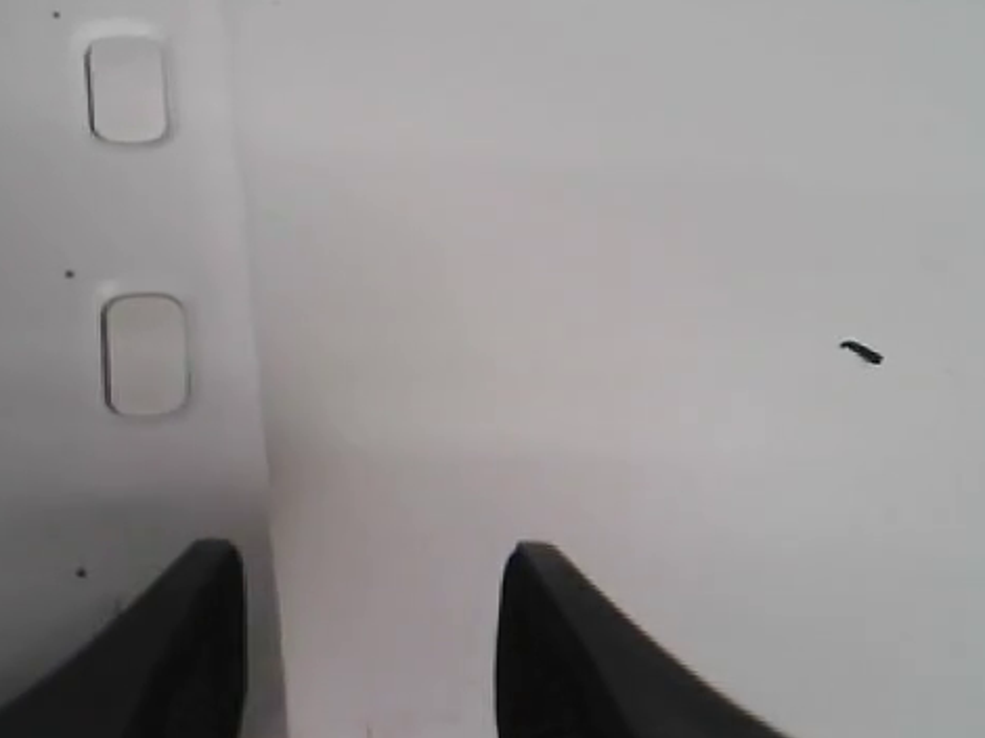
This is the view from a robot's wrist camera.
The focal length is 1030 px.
Camera stays still; the switch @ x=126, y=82 moves. Right or left to be horizontally centred?
1. left
2. right
-> 2
Hey, can you tell me if the switch is wider than 3 cm?
1. No
2. Yes
-> 1
